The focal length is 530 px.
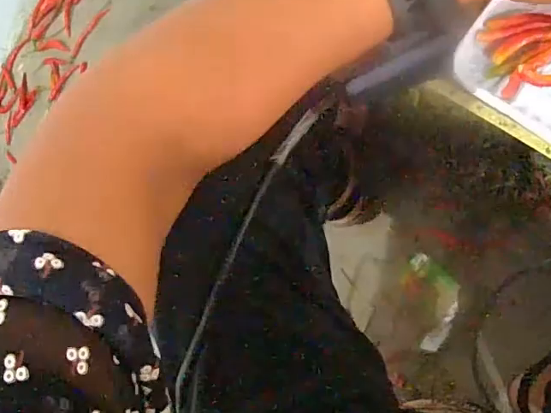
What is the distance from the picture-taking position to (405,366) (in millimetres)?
631

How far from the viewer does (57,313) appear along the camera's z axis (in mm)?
151

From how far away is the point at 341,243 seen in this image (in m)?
0.669

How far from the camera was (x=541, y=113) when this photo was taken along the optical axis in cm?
32.8

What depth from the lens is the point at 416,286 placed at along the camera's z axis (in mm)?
629

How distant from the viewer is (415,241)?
635 mm
